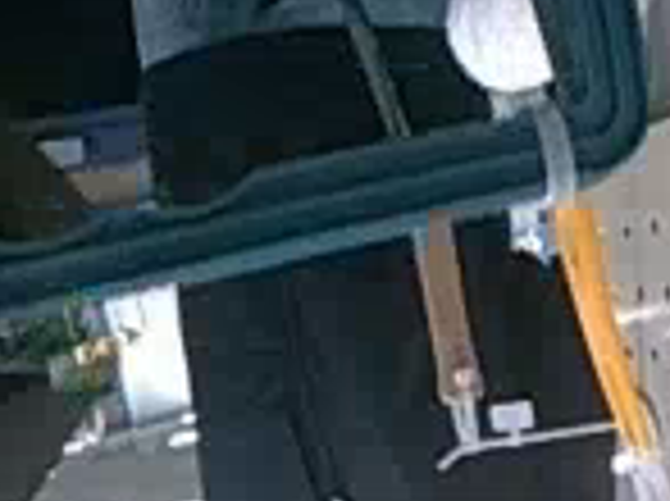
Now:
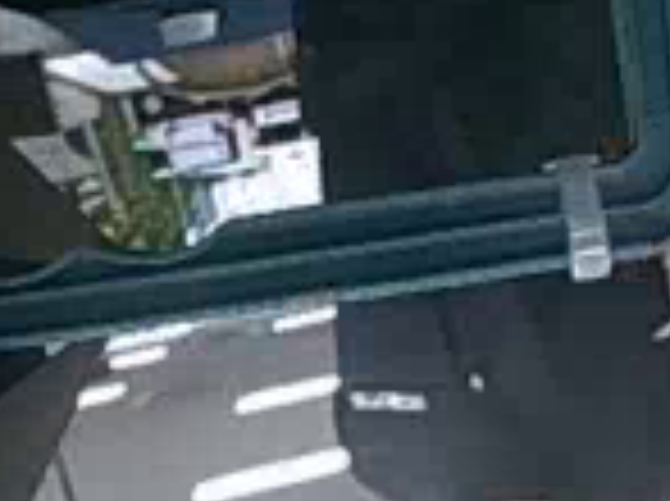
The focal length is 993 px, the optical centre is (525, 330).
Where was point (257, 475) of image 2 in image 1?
out of view
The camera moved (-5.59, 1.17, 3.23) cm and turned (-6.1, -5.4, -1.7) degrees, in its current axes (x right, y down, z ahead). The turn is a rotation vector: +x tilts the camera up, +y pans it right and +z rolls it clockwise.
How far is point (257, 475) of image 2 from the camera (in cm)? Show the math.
In image 1: out of view, so can't triangulate
Depth ≈ 490.1 cm
